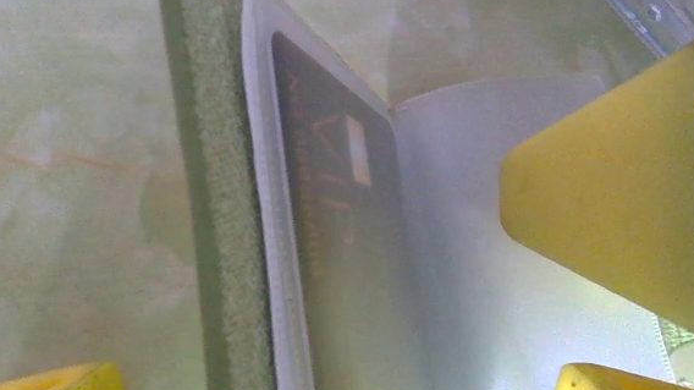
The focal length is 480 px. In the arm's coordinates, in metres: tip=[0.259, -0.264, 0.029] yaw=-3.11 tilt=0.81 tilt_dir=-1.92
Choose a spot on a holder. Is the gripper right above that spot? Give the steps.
Holder: at (203, 244)
Going straight down, the gripper lands at: (336, 357)
Error right in the picture ≈ -0.032 m
Error up in the picture ≈ 0.015 m
Picture right, in the arm's axes = (cos(yaw), sin(yaw)) = (cos(-3.11), sin(-3.11)) = (-1.000, -0.032)
Picture up, in the arm's axes = (-sin(yaw), cos(yaw)) = (0.032, -1.000)
Move = error right · picture right + error up · picture up = -0.032 · (-1.000, -0.032) + 0.015 · (0.032, -1.000) = (0.032, -0.014) m
Target = tip + move = (0.259, -0.264) + (0.032, -0.014) = (0.291, -0.278) m
Distance to move = √(0.032² + (-0.014)²) = 0.035 m
Lined up (within 0.02 m)? 0.035 ≥ 0.02, so no
